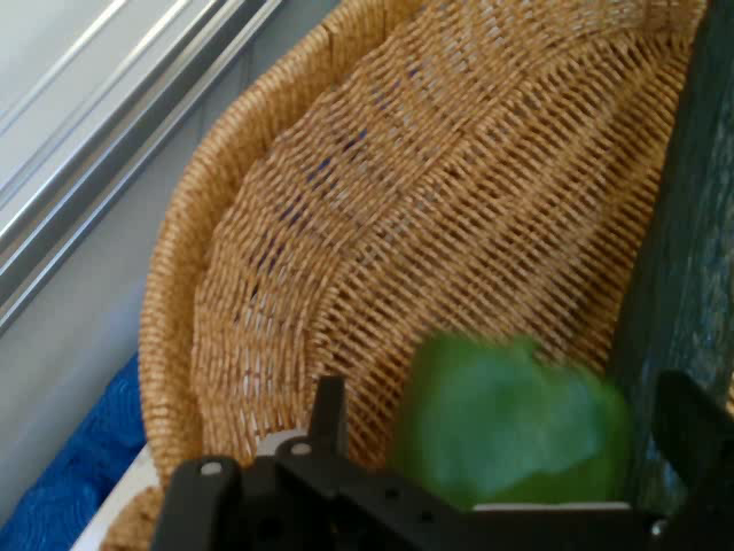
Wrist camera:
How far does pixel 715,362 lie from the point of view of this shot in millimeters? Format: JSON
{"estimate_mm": 227}
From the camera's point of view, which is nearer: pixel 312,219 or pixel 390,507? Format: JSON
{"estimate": "pixel 390,507"}
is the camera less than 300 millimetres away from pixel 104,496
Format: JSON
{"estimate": false}
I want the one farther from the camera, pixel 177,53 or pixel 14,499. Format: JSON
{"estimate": "pixel 14,499"}
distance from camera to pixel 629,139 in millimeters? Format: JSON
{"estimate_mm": 305}
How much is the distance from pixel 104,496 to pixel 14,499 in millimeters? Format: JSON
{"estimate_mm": 113}
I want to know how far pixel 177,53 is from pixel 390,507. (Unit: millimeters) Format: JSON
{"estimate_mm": 345}
